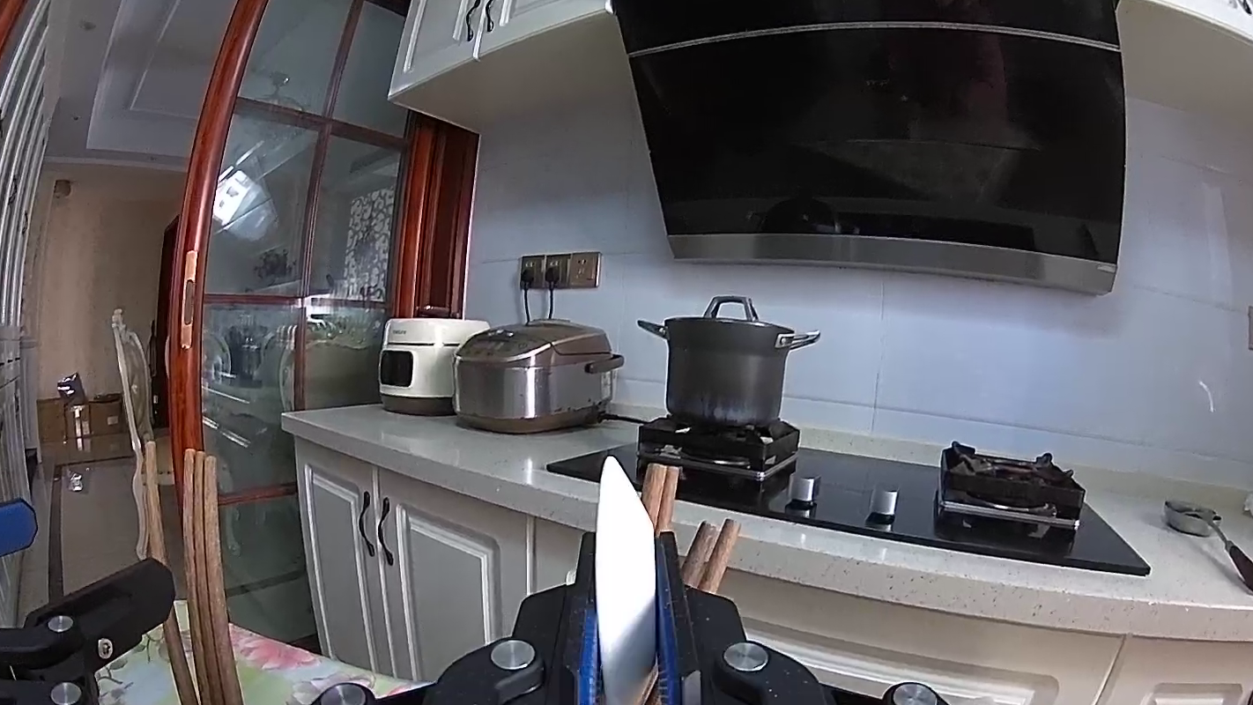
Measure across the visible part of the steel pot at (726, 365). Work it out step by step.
True size ≈ 25.5 cm
Edge pixels: (666, 383), (818, 337)
Apparent size = √((818 − 666)² + (383 − 337)²) = 159 px
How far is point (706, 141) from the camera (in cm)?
92.1
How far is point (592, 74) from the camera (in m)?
1.088
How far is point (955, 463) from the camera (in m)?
0.667
